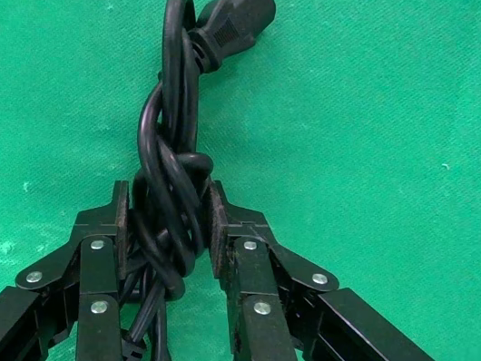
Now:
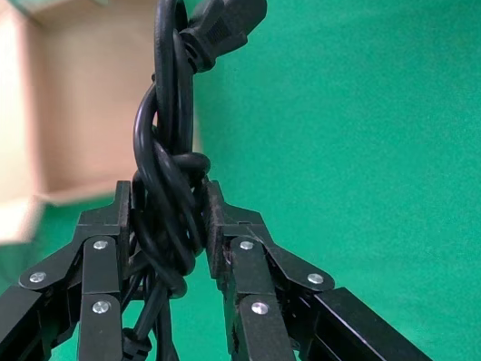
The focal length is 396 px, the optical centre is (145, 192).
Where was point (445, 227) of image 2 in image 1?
[361, 71]
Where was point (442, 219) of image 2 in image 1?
[361, 52]
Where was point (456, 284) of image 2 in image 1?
[347, 195]
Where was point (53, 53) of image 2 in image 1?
out of view
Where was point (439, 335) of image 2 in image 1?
hidden
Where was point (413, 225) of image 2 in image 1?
[302, 55]
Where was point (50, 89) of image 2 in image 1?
out of view
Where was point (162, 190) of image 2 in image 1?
moved
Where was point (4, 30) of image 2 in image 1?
out of view
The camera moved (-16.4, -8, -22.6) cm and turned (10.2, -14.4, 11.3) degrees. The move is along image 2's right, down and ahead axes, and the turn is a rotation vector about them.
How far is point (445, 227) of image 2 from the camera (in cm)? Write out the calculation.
In image 1: (361, 71)
Lens distortion: small
Corrected for the turn = (361, 71) rotated by (-10.2, 14.4, -11.3) degrees = (470, 75)
Disparity in y = 75 − 227 = -152 px
Pixels from centre = 75 − 192 = -117 px
Depth = (focal length × move down − pixels from centre × move ahead) / disparity = (396 × (-8) − (-117) × (-22.6)) / (-152) = (-3168 − 2644.2) / (-152) = -5812.2 / (-152) = 38.2 cm
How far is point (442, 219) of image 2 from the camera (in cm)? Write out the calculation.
In image 1: (361, 52)
Lens distortion: small
Corrected for the turn = (361, 52) rotated by (-10.2, 14.4, -11.3) degrees = (463, 56)
Disparity in y = 56 − 219 = -163 px
Pixels from centre = 56 − 192 = -136 px
Depth = (focal length × move down − pixels from centre × move ahead) / disparity = (396 × (-8) − (-136) × (-22.6)) / (-163) = (-3168 − 3073.6) / (-163) = -6241.6 / (-163) = 38.3 cm
